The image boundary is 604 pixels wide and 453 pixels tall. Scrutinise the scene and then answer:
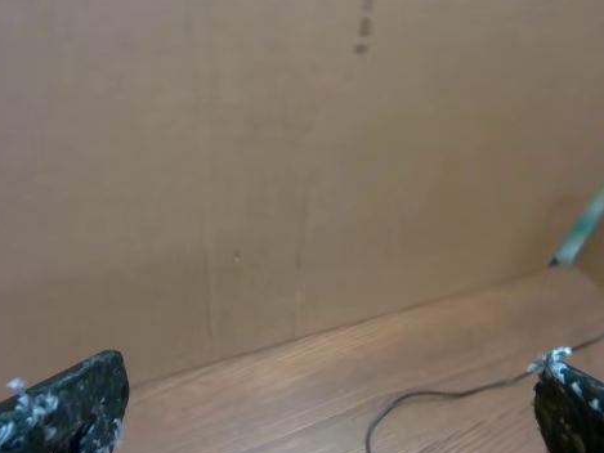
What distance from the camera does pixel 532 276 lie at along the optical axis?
3.167ft

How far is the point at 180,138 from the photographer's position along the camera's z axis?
0.486 meters

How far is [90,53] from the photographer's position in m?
0.409

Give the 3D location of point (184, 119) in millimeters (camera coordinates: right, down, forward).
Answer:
(-128, -119, 475)

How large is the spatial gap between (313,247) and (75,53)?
0.397 m

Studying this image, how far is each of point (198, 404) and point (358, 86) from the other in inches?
21.17

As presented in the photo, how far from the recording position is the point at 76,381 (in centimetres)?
8.1

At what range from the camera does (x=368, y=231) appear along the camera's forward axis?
2.248ft

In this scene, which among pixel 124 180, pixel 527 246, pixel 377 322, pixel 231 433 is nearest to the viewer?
pixel 124 180

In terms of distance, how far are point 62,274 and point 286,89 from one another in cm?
35.6

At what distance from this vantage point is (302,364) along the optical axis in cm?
74.3

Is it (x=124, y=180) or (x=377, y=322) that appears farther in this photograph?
(x=377, y=322)

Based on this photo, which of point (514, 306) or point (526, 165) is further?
point (514, 306)

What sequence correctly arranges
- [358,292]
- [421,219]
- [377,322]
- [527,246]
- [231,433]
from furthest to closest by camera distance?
1. [527,246]
2. [377,322]
3. [358,292]
4. [421,219]
5. [231,433]

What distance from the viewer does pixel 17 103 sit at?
0.414 meters

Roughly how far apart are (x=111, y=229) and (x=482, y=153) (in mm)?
561

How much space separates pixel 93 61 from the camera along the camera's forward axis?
0.413 meters

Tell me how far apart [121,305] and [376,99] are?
1.460ft

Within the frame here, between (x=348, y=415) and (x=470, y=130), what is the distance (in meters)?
0.494

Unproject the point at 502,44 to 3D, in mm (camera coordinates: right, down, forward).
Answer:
(278, -252, 554)

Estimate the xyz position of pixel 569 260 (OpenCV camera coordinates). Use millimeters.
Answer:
(686, 87, 1012)

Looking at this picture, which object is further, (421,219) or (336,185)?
(421,219)

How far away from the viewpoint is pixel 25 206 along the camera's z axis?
0.473 metres
